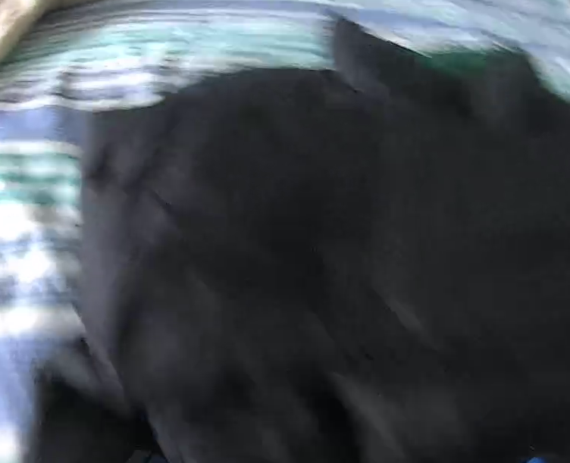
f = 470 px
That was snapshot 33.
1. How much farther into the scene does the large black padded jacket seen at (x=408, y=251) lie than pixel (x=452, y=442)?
Approximately 6.4 cm.
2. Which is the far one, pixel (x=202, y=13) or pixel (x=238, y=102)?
Pixel (x=202, y=13).
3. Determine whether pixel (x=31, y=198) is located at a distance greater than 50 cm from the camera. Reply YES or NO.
NO.
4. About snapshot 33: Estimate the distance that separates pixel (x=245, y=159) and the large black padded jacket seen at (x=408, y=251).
Approximately 9.9 cm.
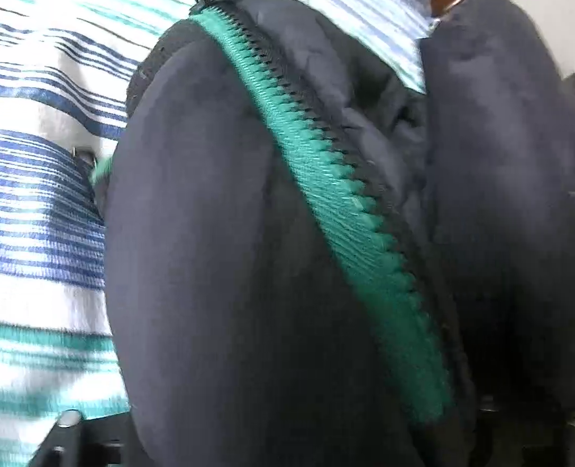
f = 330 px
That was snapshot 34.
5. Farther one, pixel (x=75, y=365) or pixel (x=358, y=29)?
Pixel (x=358, y=29).
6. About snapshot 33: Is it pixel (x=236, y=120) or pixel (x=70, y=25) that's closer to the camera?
Pixel (x=236, y=120).
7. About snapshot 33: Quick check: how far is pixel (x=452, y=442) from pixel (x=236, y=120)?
Approximately 21.2 cm.
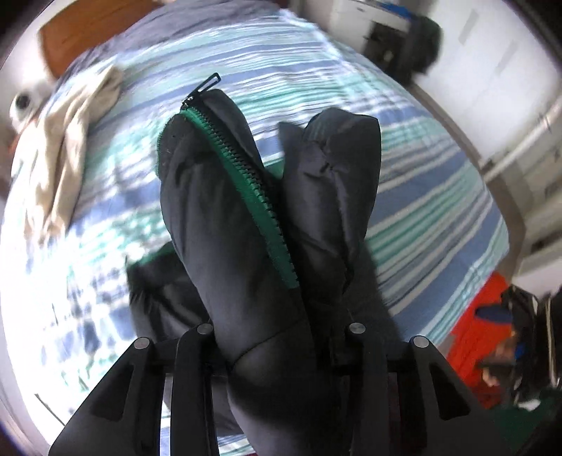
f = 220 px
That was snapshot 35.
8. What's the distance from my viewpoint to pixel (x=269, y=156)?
Approximately 40.2 cm.
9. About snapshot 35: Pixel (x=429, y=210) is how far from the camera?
Approximately 39.8 cm.
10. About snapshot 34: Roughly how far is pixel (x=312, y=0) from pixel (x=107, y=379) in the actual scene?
Approximately 56.8 cm.
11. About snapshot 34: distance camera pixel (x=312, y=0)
Approximately 44.3 cm.
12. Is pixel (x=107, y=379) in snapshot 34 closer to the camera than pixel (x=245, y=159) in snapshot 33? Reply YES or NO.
YES.
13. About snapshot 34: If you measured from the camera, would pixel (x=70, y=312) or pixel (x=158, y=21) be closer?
Pixel (x=70, y=312).
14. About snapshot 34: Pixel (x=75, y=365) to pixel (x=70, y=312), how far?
Approximately 1.9 cm.
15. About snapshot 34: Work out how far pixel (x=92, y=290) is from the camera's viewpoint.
Approximately 10.6 cm.
